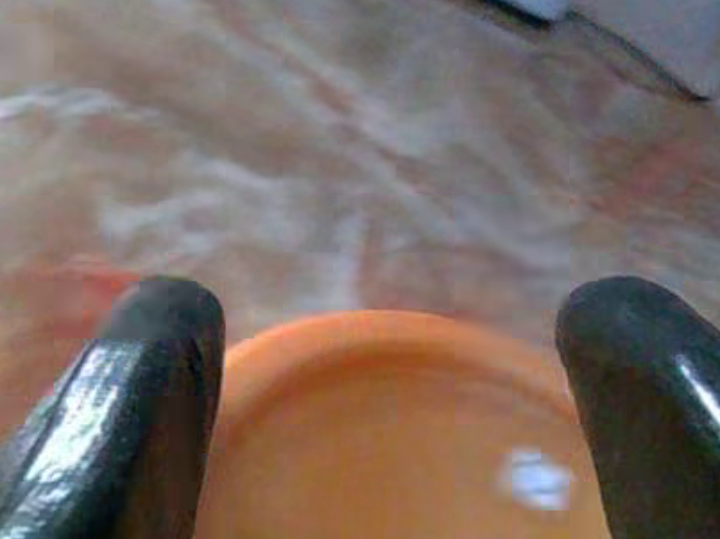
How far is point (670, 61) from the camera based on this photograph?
2.755ft

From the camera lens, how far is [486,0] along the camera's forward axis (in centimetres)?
63.6

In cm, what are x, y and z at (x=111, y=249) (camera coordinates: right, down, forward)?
(-7.4, -0.6, 21.4)

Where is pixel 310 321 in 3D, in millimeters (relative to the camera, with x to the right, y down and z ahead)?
(-10, 10, 145)

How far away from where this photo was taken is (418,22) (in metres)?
0.504

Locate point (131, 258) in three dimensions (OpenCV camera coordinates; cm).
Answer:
(-6.8, -0.3, 21.5)

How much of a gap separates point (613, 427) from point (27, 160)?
20.2 centimetres

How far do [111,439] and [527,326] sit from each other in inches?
9.24

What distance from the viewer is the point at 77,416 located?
0.065 m

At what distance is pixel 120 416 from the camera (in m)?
0.066

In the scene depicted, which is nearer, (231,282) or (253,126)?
(231,282)

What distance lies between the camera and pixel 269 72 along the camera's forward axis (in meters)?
0.347

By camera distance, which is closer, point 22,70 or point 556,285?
point 22,70

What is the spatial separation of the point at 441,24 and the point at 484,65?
0.053 m

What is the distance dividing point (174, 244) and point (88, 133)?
5.8 cm

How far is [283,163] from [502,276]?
10.1 cm

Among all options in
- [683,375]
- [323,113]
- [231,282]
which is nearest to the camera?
[683,375]

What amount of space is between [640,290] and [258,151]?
0.216 m

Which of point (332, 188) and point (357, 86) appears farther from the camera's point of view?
point (357, 86)

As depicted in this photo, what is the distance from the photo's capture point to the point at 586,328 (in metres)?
0.096

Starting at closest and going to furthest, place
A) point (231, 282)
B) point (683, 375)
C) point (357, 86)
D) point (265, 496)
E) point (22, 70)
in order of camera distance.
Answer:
point (683, 375) < point (265, 496) < point (231, 282) < point (22, 70) < point (357, 86)

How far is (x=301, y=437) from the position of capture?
135mm

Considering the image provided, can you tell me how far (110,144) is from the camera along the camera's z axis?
0.827 feet
